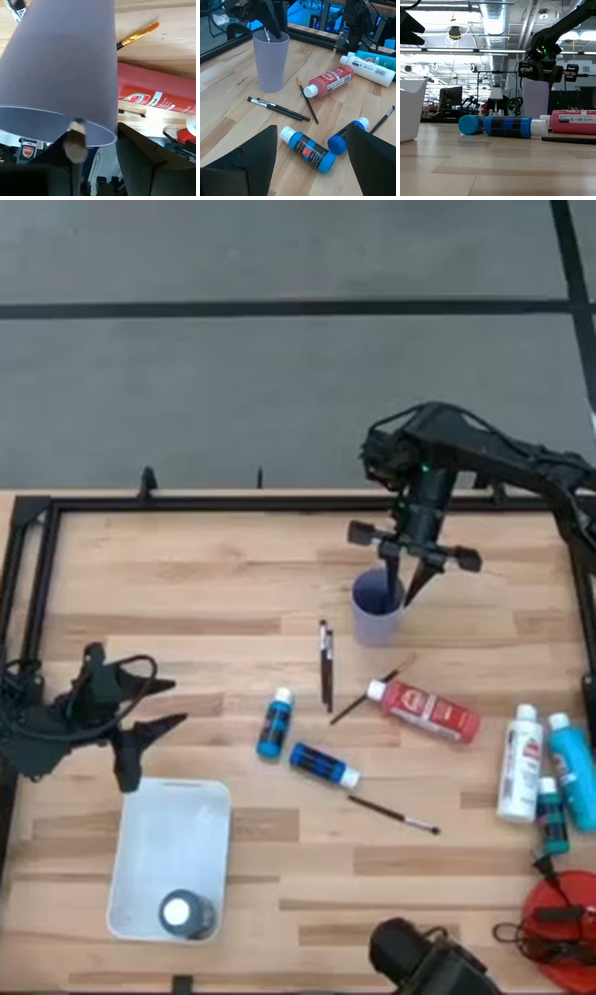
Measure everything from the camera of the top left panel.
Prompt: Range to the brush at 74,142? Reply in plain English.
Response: That's 0.076 m.

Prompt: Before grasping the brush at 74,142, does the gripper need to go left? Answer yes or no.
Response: yes

